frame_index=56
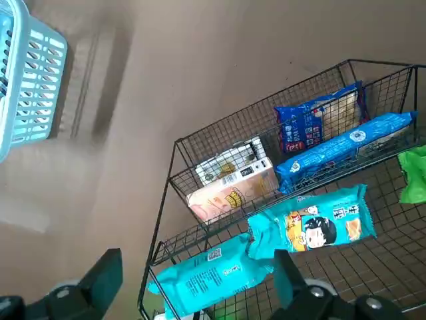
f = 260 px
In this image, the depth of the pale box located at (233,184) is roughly 0.42 metres.
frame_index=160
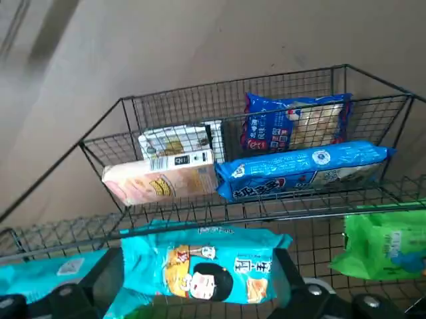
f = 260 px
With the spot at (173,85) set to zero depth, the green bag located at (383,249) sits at -0.35 metres.
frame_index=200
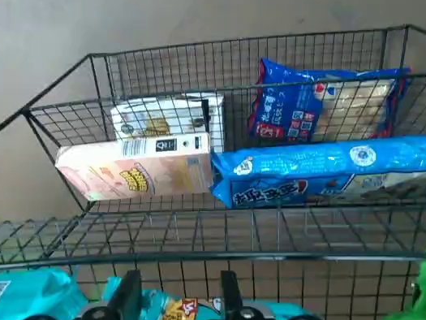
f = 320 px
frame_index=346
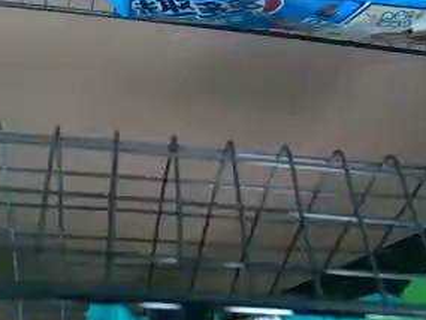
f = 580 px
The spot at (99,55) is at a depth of 0.54 metres.
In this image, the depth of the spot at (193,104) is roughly 0.59 metres.
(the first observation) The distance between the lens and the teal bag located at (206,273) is 0.26 metres.
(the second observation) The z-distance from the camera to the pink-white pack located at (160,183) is 0.37 metres.
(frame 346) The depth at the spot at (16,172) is 0.64 metres.
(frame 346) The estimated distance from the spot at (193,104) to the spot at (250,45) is 0.09 metres.
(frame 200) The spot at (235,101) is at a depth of 0.48 metres.
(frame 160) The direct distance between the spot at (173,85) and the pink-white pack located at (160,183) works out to 0.23 metres.
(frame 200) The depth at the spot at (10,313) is 0.14 metres.
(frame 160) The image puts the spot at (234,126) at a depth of 0.52 metres.
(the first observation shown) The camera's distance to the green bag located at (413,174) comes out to 0.24 metres.
